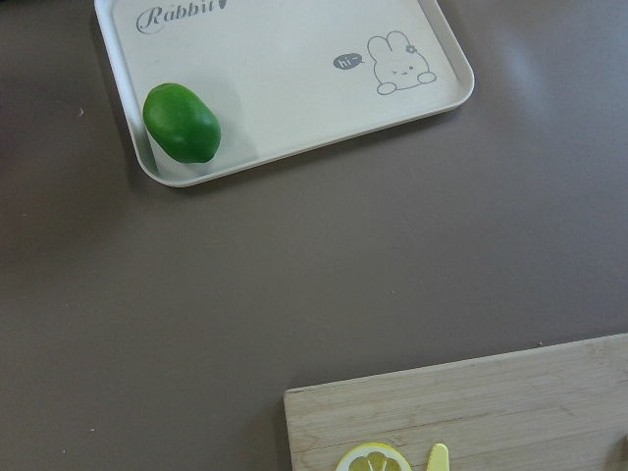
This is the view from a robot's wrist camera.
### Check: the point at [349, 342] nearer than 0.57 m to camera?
Yes

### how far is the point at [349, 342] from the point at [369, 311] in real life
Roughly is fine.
0.03 m

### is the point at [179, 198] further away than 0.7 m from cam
No

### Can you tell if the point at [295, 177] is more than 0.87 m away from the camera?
No

